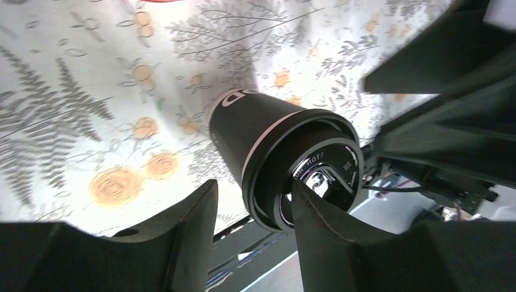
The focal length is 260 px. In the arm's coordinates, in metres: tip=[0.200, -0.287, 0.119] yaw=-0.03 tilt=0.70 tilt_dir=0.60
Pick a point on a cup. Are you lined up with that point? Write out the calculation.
Cup: pixel (274, 146)
Going straight down, the gripper lands at: (255, 181)
Error right in the image ≈ 0.010 m
Error up in the image ≈ 0.020 m
Image right, in the arm's axes = (cos(yaw), sin(yaw)) = (cos(-0.03), sin(-0.03)) = (1.000, -0.030)
Image up, in the arm's axes = (-sin(yaw), cos(yaw)) = (0.030, 1.000)
Move = error right · image right + error up · image up = 0.010 · (1.000, -0.030) + 0.020 · (0.030, 1.000) = (0.011, 0.020) m
Goal = tip + move = (0.200, -0.287) + (0.011, 0.020) = (0.211, -0.267) m
Distance to move = √(0.011² + 0.020²) = 0.023 m
Lined up (within 0.02 m)? 0.023 ≥ 0.02, so no
